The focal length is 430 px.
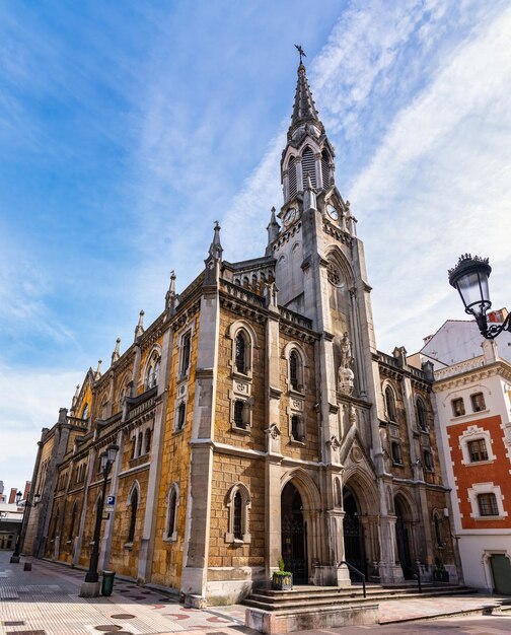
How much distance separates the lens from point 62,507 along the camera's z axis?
35594mm

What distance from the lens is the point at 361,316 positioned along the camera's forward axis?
91.2 ft

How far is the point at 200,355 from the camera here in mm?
18891

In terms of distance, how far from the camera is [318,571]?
19000 mm

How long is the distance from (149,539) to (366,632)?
10215mm

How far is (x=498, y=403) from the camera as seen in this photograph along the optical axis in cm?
2620

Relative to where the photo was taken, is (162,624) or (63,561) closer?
(162,624)

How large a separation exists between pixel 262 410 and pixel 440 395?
53.7ft

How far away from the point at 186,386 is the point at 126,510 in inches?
327

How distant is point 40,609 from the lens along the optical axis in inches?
486

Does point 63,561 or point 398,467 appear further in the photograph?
point 63,561

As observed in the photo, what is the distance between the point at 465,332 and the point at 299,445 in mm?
22764

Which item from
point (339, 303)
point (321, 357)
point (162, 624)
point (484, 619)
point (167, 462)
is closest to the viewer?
point (162, 624)

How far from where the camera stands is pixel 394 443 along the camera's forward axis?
25922 mm

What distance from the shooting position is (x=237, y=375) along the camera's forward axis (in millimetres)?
19672

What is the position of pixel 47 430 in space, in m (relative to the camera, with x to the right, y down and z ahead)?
(-22.68, 12.31, 47.12)

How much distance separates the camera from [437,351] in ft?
126

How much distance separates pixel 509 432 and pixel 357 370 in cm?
919

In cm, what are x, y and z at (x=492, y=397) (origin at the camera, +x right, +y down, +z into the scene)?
(1458, 490, 2666)

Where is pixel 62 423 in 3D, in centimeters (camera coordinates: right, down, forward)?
(-1867, 1024, 4184)

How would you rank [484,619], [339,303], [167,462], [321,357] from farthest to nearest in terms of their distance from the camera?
[339,303], [321,357], [167,462], [484,619]

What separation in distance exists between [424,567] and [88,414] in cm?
3202

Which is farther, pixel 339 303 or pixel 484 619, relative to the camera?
pixel 339 303
